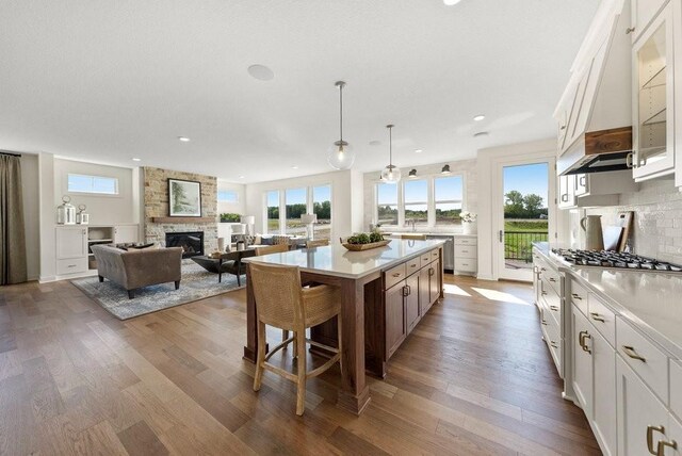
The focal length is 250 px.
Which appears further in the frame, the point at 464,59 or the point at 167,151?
the point at 167,151

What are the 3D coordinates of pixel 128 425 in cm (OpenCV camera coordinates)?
(-124, 116, 149)

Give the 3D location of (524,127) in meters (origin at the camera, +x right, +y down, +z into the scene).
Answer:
(2.75, -1.50, 3.79)

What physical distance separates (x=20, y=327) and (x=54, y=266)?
10.5 ft

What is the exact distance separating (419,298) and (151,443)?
7.50 ft

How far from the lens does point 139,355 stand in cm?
226

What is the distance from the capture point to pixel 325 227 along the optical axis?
7605 mm

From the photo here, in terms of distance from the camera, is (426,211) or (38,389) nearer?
(38,389)

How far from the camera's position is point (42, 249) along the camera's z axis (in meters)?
4.99

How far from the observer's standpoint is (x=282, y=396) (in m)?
1.74

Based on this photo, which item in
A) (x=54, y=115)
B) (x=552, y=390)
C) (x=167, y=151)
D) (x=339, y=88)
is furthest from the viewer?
(x=167, y=151)

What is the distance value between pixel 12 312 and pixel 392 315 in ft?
16.1

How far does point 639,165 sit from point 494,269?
12.9ft

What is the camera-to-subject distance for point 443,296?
3844 millimetres

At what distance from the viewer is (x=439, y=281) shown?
3.65m

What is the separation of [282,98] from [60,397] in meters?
3.12

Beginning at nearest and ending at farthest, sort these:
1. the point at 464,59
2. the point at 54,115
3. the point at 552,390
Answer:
the point at 552,390
the point at 464,59
the point at 54,115

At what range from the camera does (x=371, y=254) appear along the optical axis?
8.00 feet

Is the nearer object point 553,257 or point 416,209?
point 553,257

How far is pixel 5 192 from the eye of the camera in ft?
15.9

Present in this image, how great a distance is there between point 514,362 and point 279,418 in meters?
1.87

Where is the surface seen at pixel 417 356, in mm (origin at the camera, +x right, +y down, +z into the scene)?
(664, 1120, 2215)

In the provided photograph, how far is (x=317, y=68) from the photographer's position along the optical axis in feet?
7.58
